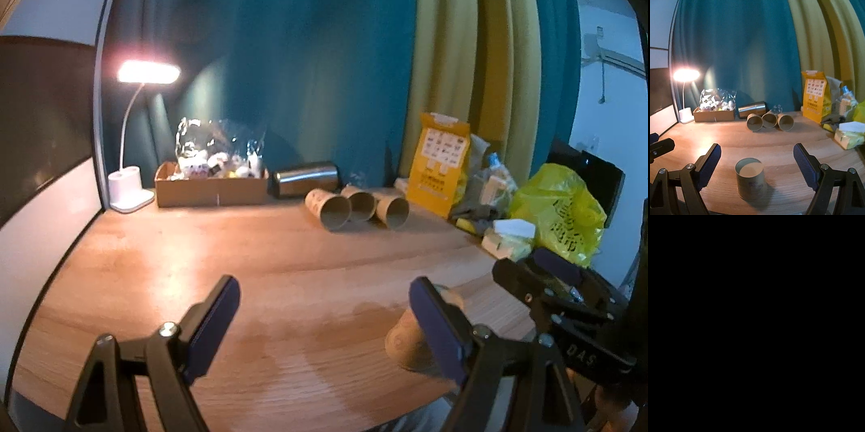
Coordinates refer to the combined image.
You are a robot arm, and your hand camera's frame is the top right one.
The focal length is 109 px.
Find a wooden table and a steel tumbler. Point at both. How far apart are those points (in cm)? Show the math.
Wooden table: pixel (794, 140), depth ~ 39.7 cm
Steel tumbler: pixel (752, 108), depth ~ 61.0 cm
Difference across the image ~ 21.4 cm
Depth difference = 61.0 - 39.7 = 21.3 cm
Total distance = sqrt(difference across the image**2 + depth difference**2) = sqrt(21.4**2 + 21.3**2) = 30.2 cm
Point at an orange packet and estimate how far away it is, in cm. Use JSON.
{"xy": [815, 96], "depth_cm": 48.7}
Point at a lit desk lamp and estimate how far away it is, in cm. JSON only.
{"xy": [686, 112], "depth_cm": 59.9}
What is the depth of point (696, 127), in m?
0.535
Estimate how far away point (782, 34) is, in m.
0.524
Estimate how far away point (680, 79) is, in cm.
48.0
